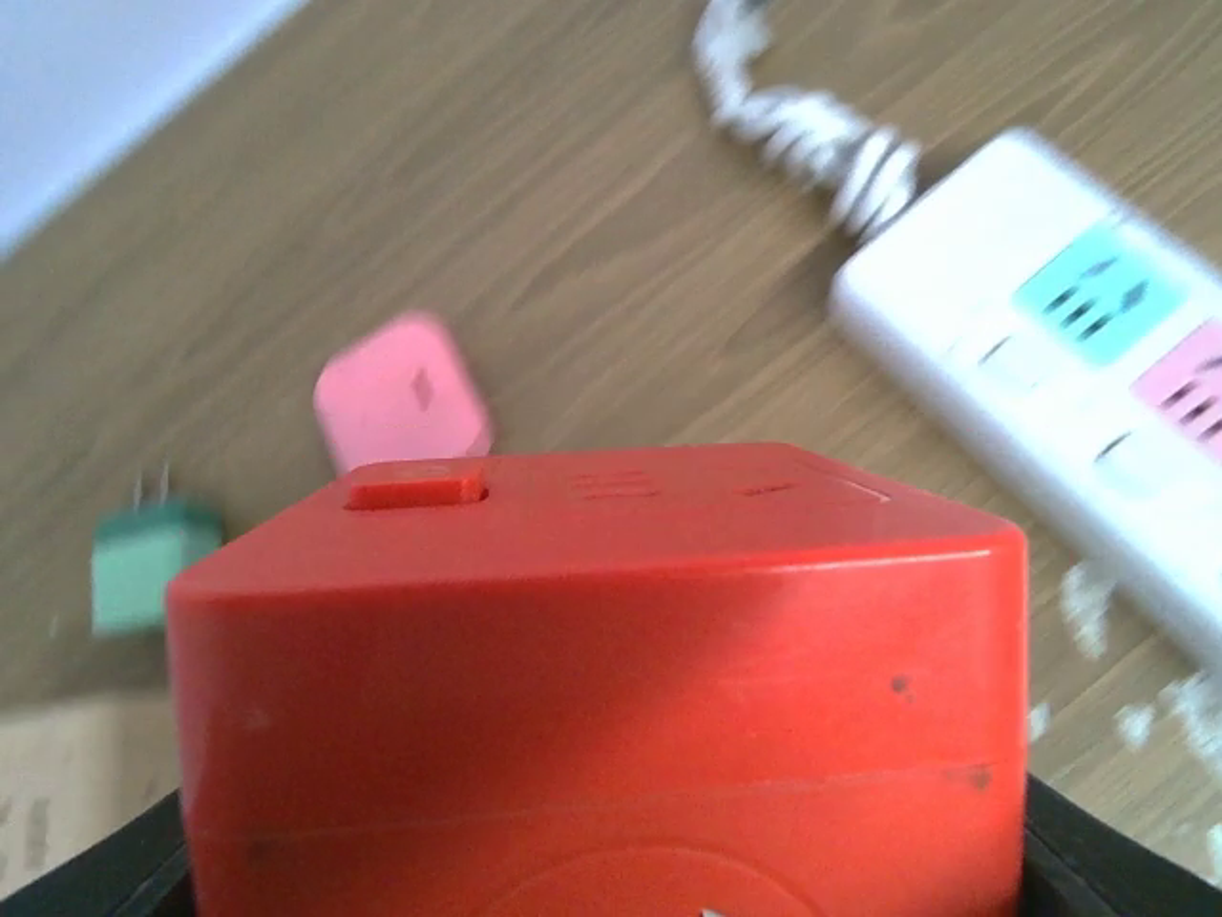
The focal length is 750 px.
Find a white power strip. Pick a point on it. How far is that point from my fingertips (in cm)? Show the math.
Where the fingertips would meet: at (614, 735), depth ~ 9.5 cm
White power strip: at (1016, 295), depth ~ 22.8 cm
Ahead = object depth - fingertip depth = 22.8 - 9.5 = 13.3 cm
Right of the fingertips ~ 12.5 cm
Down from the fingertips ~ -8.7 cm
Distance = sqrt(ahead**2 + right**2 + down**2) = sqrt(13.3**2 + 12.5**2 + (-8.7)**2) = 20.2 cm
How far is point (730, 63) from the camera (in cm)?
29.0
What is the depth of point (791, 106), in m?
0.266
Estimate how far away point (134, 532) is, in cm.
28.3
